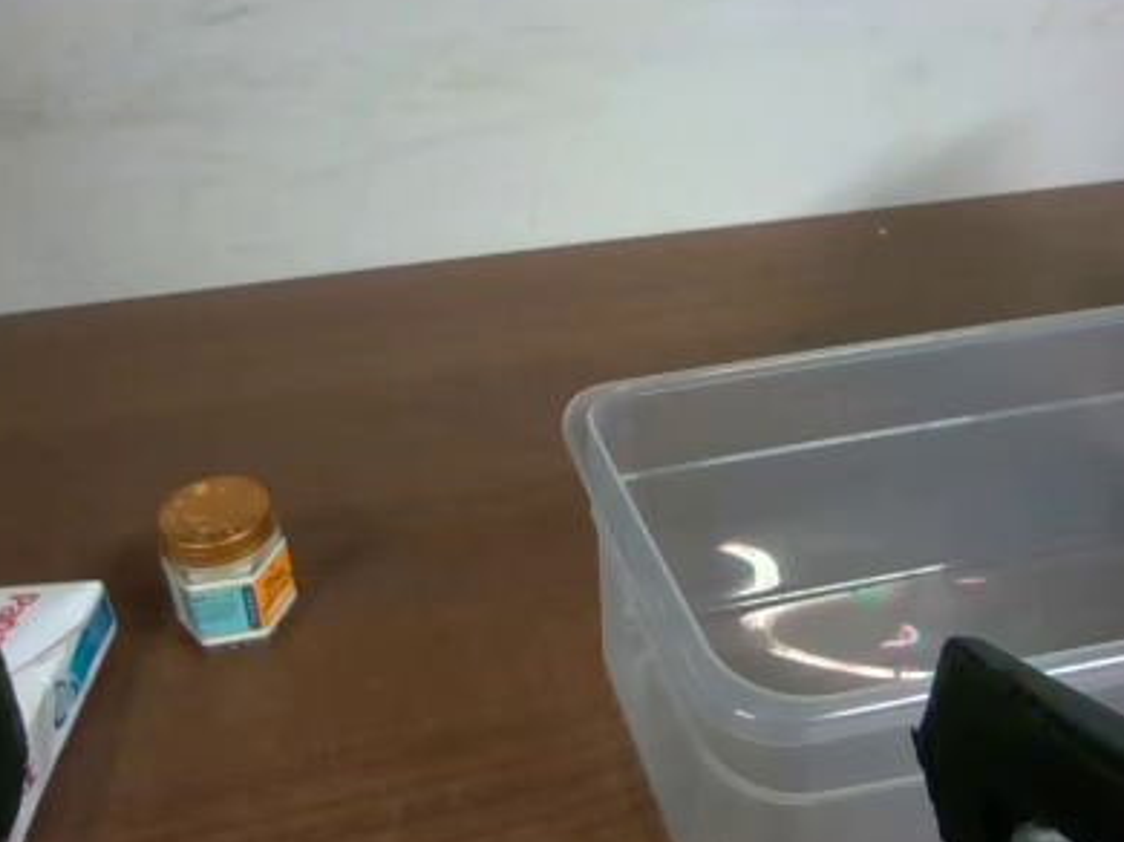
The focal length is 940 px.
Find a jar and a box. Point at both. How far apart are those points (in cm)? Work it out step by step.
Jar: at (226, 560), depth: about 31.8 cm
Box: at (1007, 485), depth: about 32.9 cm
Gap in the image plane: about 27.4 cm
Depth gap = 32.9 - 31.8 = 1.1 cm
Total distance = sqrt(gap in the image plane^2 + depth gap^2) = sqrt(27.4^2 + 1.1^2) = 27.4 cm
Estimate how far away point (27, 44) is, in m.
0.533
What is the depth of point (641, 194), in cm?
63.8
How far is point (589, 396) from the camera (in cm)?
28.5
